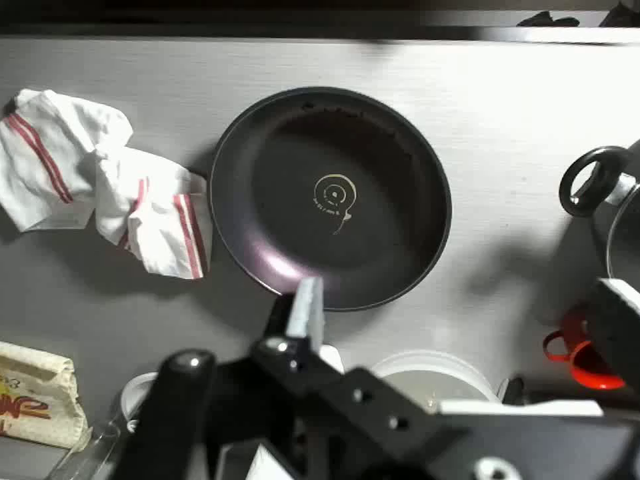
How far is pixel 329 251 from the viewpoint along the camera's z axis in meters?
0.695

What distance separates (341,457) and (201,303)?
2.430 ft

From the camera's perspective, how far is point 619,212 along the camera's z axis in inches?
18.84

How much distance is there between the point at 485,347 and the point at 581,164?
1.156ft

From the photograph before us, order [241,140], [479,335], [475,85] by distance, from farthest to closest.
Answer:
[479,335] → [241,140] → [475,85]

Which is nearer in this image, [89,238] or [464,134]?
[464,134]

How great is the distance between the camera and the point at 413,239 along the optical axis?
2.103 ft

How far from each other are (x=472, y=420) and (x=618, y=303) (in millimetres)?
76

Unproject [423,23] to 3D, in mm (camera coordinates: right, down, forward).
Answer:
(124, -260, 578)

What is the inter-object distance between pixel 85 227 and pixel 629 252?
75.2 cm

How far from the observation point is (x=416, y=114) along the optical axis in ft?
1.916

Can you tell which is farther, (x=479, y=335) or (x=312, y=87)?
(x=479, y=335)

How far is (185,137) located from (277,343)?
0.606 meters

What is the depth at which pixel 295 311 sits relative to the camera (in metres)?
0.134

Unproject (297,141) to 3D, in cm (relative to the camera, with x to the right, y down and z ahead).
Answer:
(-2.8, -12.7, 63.1)

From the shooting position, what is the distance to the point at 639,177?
1.536 feet

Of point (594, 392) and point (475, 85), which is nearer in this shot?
point (475, 85)

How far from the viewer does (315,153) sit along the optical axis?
2.075ft

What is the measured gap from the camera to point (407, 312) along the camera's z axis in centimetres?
72.5

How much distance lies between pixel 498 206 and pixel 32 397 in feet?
2.947

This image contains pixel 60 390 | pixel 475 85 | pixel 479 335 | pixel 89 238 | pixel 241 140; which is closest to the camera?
pixel 475 85

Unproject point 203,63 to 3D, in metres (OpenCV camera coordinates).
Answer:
(-0.143, -0.217, 0.618)

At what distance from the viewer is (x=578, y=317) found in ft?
2.098
